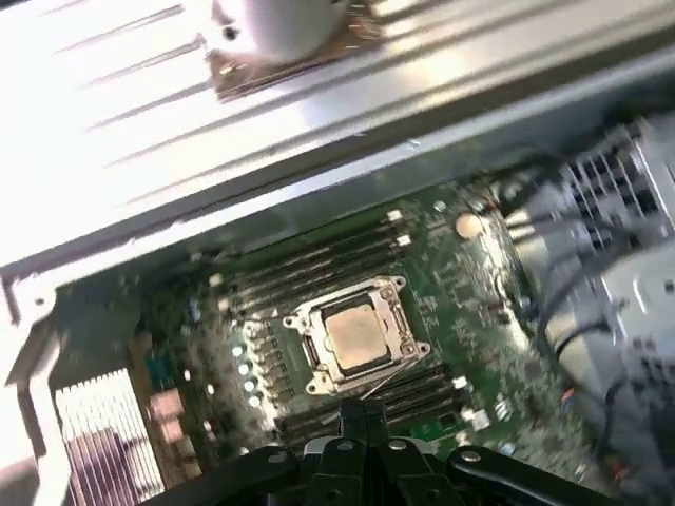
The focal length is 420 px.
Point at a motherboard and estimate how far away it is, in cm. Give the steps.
Pixel: (390, 306)
Endpoints: (190, 437), (527, 333)
Apparent span = √((527 - 190)² + (437 - 333)²) = 353 px
Actual span ≈ 27.6 cm
Distance = focal length · actual span / apparent span = 420 · 27.6 / 353 = 32.8 cm
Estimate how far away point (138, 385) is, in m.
0.305
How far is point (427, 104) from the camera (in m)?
0.370
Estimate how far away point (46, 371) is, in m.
0.206
